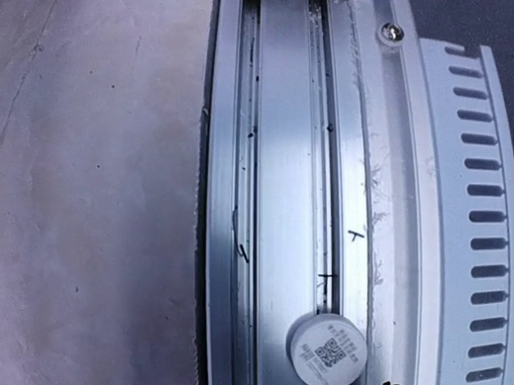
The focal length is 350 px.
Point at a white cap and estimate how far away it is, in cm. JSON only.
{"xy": [327, 345], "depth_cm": 11.3}
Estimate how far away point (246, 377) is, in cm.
12.2
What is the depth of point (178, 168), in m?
0.129
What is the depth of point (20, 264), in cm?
12.7
